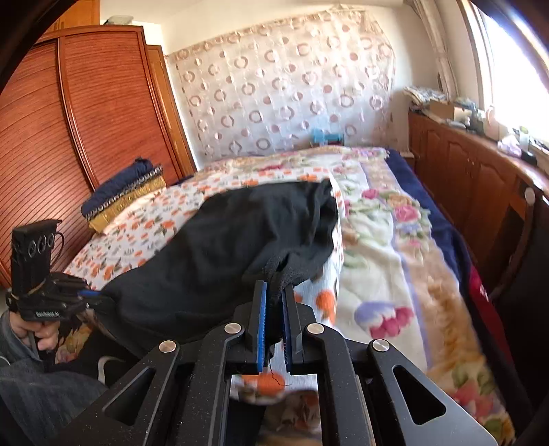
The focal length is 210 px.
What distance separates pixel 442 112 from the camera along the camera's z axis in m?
1.08

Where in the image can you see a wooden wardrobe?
[85,113]

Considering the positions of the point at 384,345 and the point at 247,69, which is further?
the point at 247,69

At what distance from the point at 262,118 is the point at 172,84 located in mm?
1168

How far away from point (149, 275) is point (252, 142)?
2.24 meters

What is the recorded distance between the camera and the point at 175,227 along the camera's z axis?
42.8cm

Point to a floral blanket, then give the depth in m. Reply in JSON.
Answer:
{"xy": [394, 260], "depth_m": 0.568}

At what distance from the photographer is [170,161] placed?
1359 mm

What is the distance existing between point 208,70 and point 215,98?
0.35m

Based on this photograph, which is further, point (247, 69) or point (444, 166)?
point (247, 69)

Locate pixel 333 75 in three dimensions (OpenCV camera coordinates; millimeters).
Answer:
(546, -1506, 1605)

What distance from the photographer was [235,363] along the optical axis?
0.07 meters

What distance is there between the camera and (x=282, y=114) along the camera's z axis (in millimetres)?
1971

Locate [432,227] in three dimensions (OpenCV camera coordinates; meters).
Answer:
(0.577, -0.018, 0.645)

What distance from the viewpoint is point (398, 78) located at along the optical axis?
1433 millimetres

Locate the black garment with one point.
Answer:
(219, 260)

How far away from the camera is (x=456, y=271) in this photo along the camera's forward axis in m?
0.47

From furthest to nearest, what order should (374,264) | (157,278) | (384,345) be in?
(374,264) > (157,278) > (384,345)

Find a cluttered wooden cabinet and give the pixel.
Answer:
(463, 164)

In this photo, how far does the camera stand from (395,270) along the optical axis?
54.4cm

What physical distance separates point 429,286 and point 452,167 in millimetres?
1145
